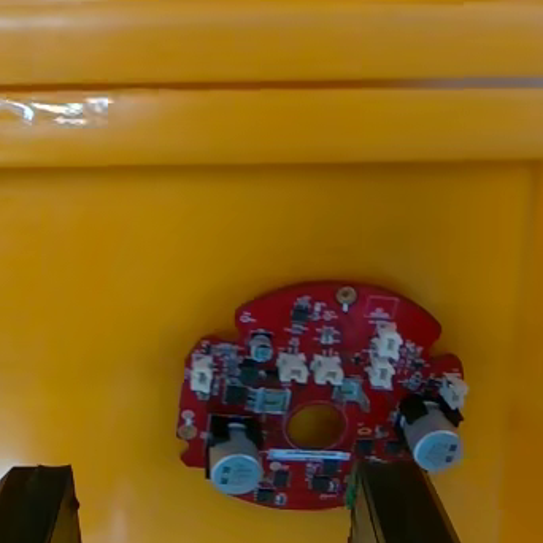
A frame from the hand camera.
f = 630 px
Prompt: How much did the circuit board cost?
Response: Can't tell from the photo.

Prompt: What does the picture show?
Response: A red circuit board with white connectors and two large cylindrical components lies on a yellow-orange surface, with dark gripper jaws at the bottom edge.

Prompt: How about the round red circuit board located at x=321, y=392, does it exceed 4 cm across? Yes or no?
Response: yes

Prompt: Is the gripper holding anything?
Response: No, its jaws are apart with nothing held between them, though one jaw overlaps the circuit board's edge in view.

